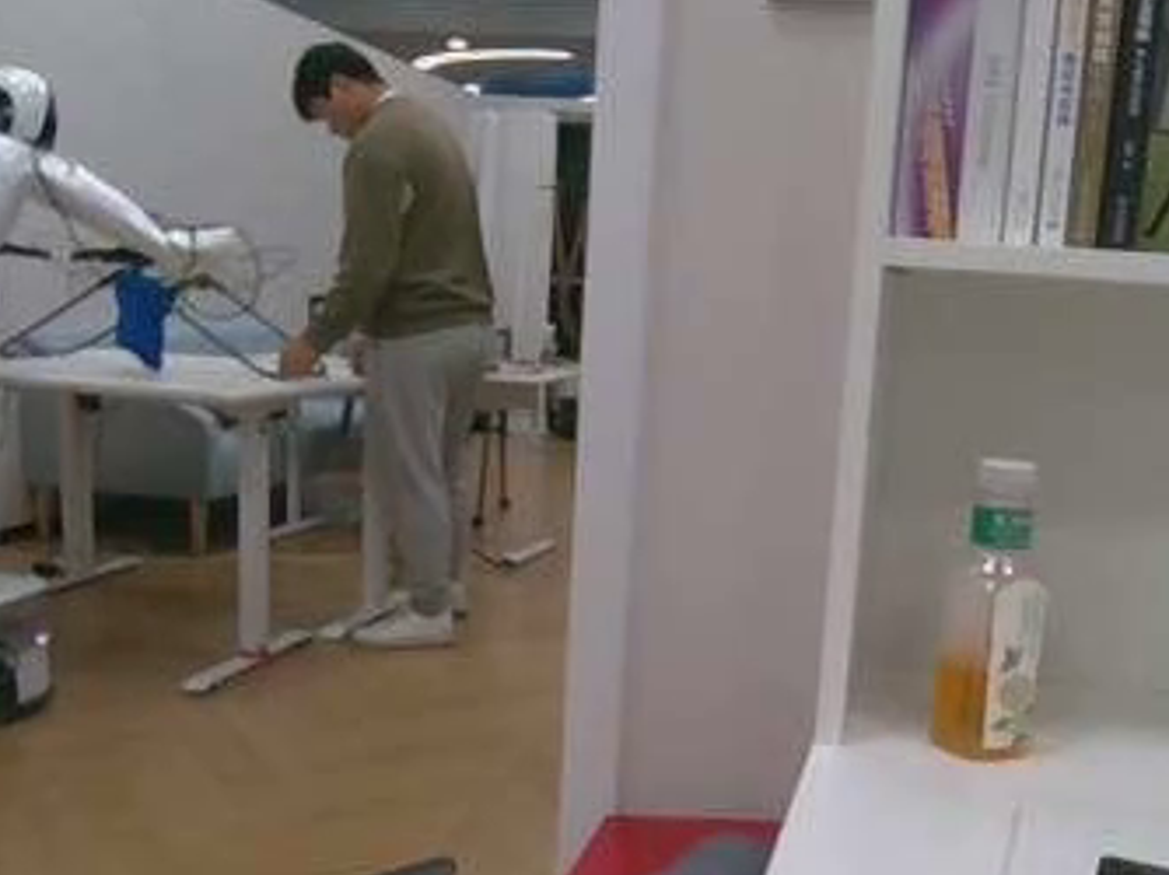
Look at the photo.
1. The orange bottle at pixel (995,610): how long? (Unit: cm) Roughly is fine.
Around 20 cm.
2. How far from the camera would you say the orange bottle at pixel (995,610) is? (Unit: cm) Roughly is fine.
Around 91 cm.
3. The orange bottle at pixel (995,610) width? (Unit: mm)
Around 65 mm.
